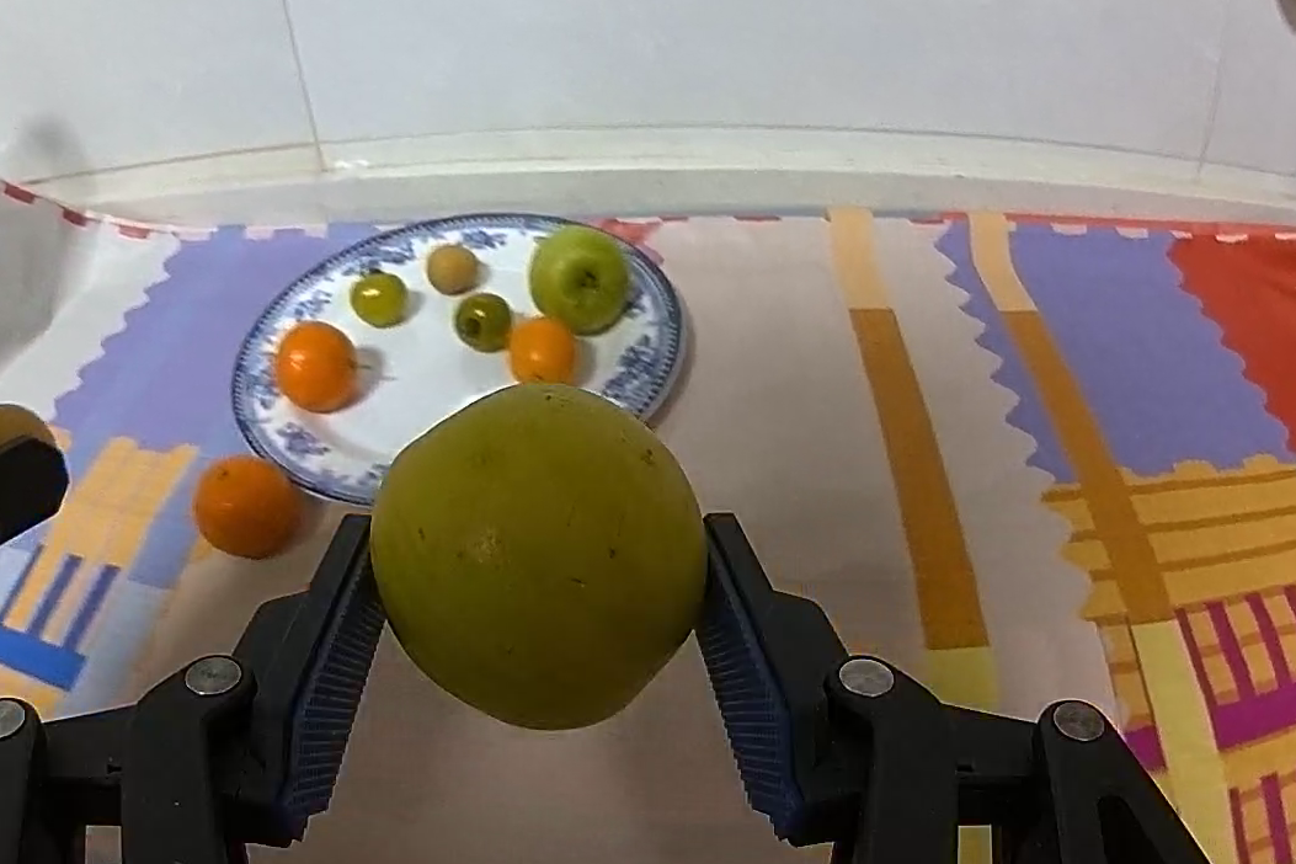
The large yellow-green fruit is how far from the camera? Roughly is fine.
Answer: around 91 millimeters
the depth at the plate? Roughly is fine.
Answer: around 359 millimeters
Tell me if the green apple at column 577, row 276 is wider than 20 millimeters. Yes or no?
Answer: yes
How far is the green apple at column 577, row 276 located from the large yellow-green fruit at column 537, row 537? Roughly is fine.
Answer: around 260 millimeters
